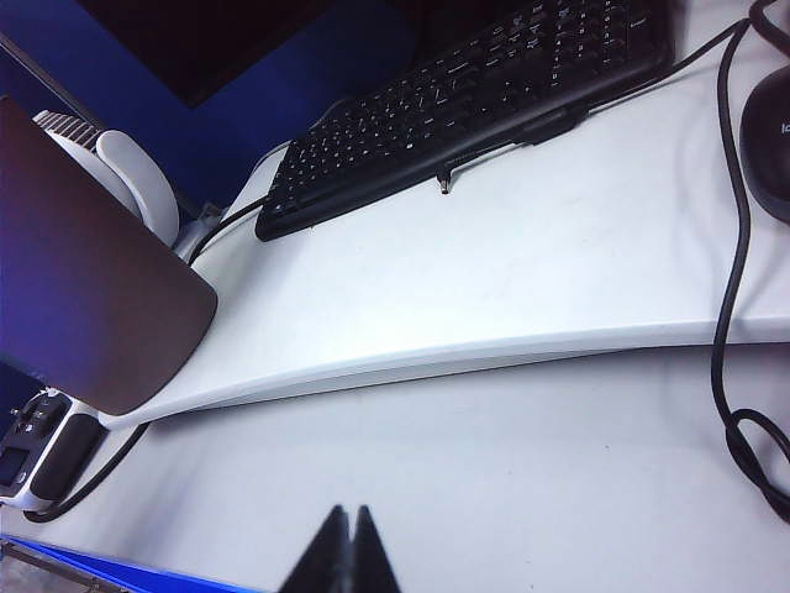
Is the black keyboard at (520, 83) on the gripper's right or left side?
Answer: right
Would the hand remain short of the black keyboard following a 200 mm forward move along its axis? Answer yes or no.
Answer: yes
